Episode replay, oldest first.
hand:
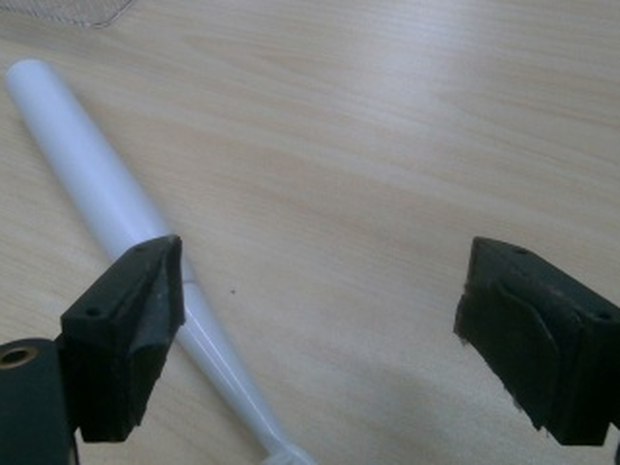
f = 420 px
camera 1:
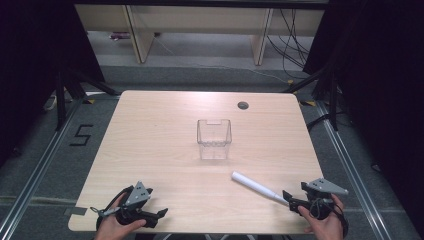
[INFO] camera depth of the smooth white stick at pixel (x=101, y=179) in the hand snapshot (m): 0.164
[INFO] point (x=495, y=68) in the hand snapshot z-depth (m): 0.229
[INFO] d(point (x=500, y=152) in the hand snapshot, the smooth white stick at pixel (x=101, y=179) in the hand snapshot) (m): 0.175
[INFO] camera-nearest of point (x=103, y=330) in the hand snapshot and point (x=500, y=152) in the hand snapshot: point (x=103, y=330) in the hand snapshot
